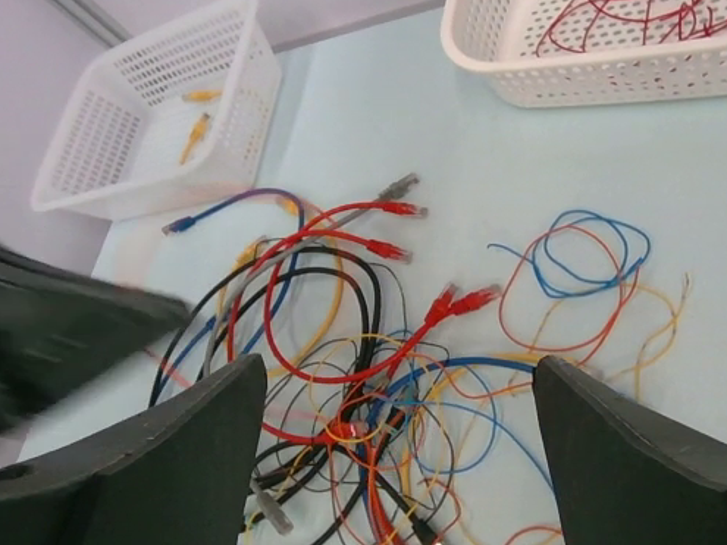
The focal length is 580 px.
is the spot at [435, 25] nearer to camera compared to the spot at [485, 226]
no

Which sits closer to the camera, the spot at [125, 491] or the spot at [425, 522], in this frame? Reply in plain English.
The spot at [125, 491], by the look of it.

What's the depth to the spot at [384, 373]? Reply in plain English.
Roughly 505 millimeters.

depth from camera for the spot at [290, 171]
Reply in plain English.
699 millimeters.

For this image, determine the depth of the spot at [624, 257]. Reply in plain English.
Approximately 435 millimeters.

